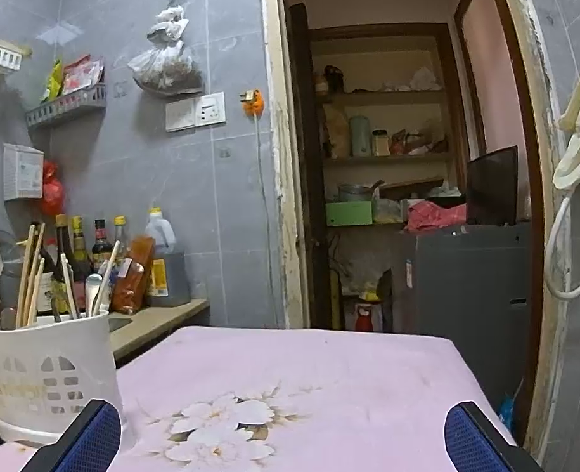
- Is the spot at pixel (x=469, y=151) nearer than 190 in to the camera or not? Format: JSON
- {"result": true}
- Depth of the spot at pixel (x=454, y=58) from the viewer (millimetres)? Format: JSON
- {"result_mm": 1978}
